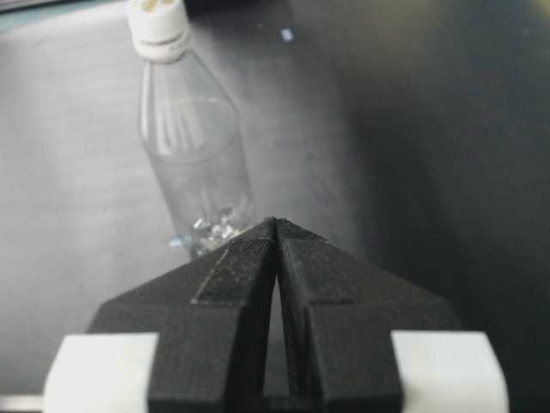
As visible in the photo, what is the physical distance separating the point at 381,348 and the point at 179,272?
4.3 centimetres

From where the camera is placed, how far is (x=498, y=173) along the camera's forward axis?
423 millimetres

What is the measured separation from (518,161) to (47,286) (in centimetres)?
36.3

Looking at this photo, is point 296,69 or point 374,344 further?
point 296,69

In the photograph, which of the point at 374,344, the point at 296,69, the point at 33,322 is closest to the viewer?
the point at 374,344

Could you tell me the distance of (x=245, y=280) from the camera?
0.332 feet

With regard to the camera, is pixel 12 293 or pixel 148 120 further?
pixel 12 293

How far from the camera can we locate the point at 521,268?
369mm

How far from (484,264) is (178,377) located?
1.097 ft

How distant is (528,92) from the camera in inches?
18.73

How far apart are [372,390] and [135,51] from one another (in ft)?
1.838

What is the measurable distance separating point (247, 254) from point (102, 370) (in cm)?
4.9

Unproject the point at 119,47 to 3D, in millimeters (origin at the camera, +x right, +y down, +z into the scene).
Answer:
(-159, -175, 588)

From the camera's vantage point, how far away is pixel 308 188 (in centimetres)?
43.4

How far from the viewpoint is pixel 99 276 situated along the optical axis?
401 millimetres

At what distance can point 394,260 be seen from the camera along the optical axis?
0.383 meters

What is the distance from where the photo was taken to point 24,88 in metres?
0.561

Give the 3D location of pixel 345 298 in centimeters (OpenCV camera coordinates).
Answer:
(1.2, 1.4, 9.1)

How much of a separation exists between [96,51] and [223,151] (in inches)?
12.15

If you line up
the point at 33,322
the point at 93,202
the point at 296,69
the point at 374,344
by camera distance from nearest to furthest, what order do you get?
the point at 374,344
the point at 33,322
the point at 93,202
the point at 296,69

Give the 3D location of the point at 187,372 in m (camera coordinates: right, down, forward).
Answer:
(-0.012, 0.022, 0.078)

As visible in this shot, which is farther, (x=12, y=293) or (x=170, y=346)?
(x=12, y=293)

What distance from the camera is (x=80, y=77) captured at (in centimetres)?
56.2
